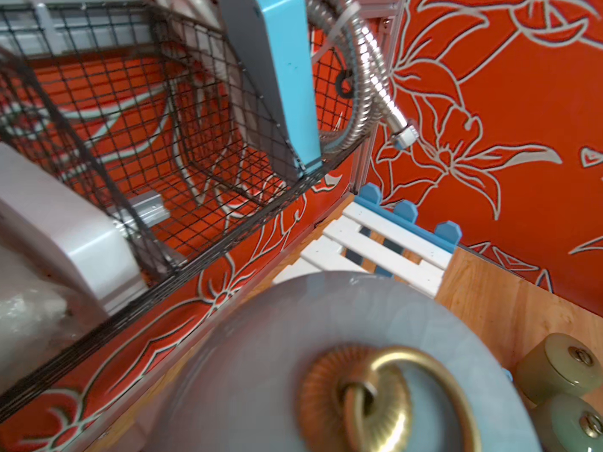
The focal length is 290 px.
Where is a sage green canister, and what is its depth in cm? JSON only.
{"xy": [561, 368], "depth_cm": 40.6}
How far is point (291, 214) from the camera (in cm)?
59.1
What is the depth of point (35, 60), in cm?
17.0
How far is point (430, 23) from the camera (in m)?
0.558
